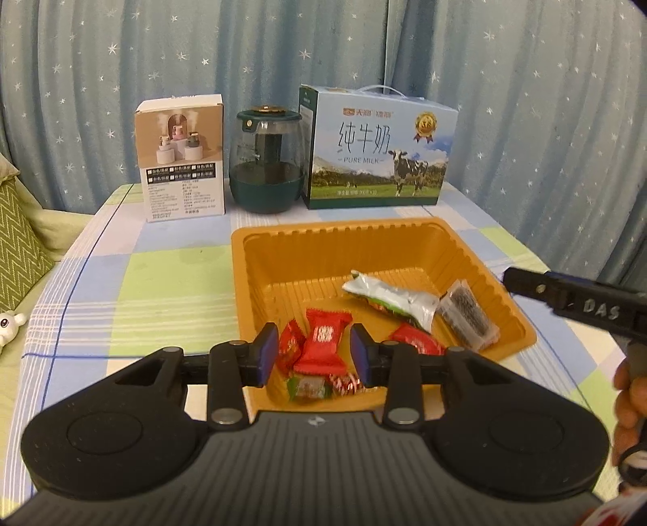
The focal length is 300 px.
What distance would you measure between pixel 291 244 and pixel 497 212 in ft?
2.491

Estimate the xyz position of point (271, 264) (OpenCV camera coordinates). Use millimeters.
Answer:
(-50, 8, 337)

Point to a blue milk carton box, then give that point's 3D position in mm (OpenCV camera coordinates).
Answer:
(379, 153), at (108, -175, 487)

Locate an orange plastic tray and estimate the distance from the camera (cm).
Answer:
[282, 243], 32.9 cm

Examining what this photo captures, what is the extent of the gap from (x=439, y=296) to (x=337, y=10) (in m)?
0.602

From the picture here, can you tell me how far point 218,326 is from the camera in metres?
0.297

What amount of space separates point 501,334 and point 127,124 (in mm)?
974

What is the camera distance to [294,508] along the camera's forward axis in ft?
0.118

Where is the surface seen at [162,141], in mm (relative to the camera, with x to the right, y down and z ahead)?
(-224, -167, 378)

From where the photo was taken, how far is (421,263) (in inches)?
15.46

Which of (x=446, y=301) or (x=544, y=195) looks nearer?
(x=446, y=301)

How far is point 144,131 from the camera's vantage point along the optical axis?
0.359m

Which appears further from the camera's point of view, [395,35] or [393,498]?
[395,35]

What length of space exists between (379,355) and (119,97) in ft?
3.024

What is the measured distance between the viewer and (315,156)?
1.519 feet

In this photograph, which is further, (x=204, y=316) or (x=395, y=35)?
(x=395, y=35)

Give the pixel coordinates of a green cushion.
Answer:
[20,243]

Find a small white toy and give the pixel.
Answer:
(9, 323)

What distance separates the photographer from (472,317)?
0.947 ft

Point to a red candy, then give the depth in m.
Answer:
[323,343], 0.264 m

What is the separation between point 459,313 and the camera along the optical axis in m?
0.303

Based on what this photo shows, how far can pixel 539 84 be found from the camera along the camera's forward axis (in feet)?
1.802

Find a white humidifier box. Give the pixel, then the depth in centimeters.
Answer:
(182, 158), 40.4 centimeters
